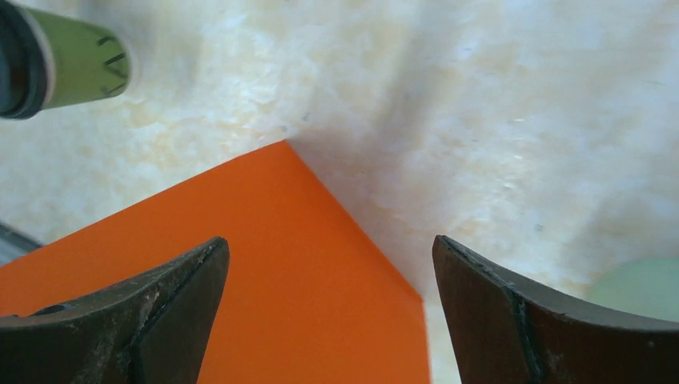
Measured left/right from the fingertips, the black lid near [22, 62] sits 0.22 m to the left.
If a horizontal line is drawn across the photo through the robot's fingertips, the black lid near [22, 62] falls above it.
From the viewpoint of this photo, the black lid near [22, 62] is 0.24 m away.
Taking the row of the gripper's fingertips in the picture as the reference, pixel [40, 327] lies below it.
